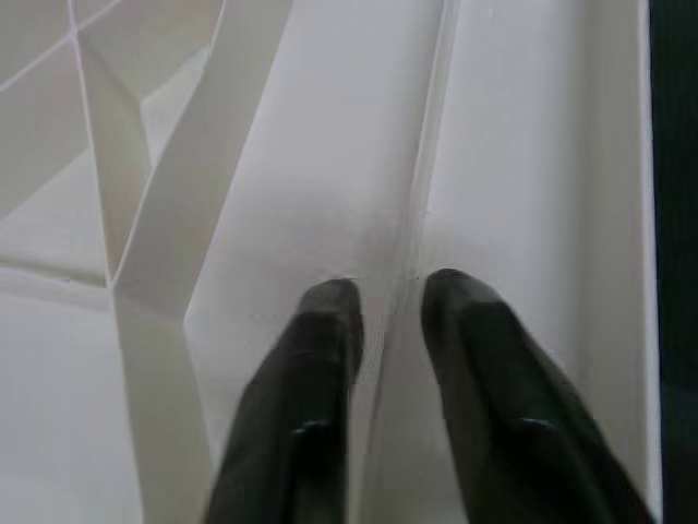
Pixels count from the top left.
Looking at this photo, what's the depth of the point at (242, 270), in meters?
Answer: approximately 0.135m
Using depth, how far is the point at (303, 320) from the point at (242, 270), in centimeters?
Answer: approximately 6.5cm
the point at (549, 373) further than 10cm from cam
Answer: no
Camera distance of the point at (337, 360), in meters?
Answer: approximately 0.067m
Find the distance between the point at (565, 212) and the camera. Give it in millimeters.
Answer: approximately 120mm
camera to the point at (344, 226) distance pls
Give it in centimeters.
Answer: approximately 13.7cm
